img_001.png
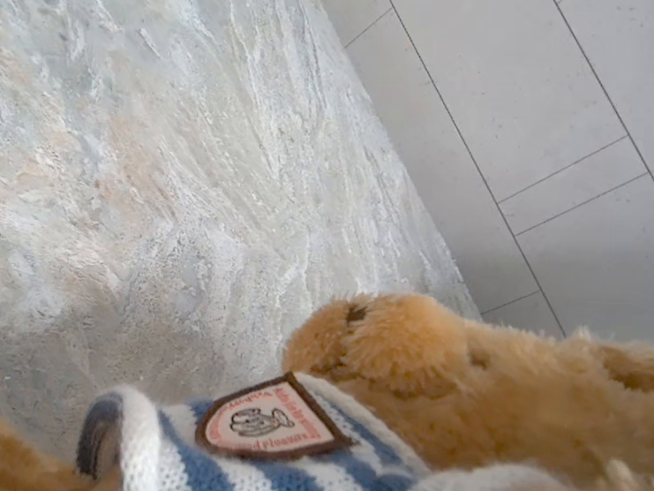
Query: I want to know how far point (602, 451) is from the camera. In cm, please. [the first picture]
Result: around 17.3 cm
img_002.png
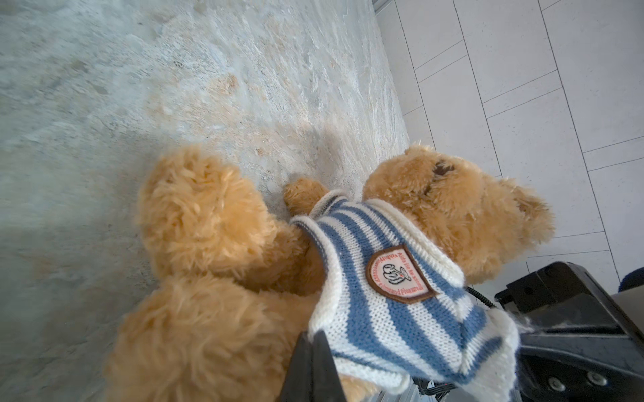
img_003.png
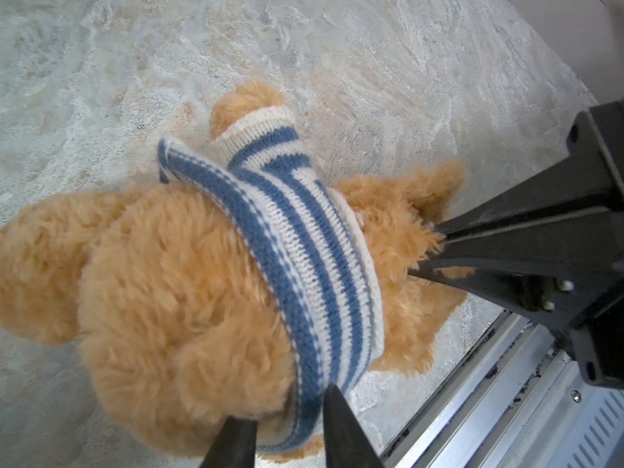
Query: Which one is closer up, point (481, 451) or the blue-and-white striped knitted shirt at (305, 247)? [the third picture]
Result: the blue-and-white striped knitted shirt at (305, 247)
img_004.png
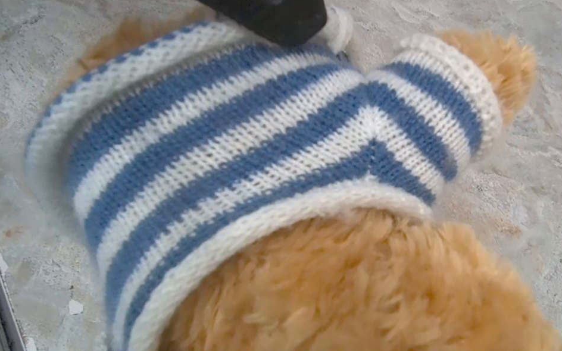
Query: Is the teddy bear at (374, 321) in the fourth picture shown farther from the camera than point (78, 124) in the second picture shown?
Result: no
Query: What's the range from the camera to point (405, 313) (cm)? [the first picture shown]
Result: around 20.7 cm
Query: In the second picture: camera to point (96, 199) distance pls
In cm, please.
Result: around 12.1 cm
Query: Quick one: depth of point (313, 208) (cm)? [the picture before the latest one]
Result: around 10.3 cm
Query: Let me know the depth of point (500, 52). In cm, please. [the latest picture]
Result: around 11.9 cm
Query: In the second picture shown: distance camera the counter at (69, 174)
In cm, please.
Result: around 11.6 cm
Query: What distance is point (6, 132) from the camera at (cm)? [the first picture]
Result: around 27.2 cm
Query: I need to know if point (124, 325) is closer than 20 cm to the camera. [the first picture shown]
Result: no
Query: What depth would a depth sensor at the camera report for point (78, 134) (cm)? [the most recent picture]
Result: around 11.1 cm
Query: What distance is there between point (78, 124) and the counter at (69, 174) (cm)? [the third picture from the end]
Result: around 2.7 cm
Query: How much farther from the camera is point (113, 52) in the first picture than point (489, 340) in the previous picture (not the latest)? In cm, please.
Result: 10.8 cm
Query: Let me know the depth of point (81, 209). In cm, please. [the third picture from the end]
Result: around 11.6 cm
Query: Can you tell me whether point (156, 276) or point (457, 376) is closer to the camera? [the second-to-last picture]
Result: point (156, 276)
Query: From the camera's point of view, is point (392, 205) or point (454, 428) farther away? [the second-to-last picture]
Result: point (454, 428)
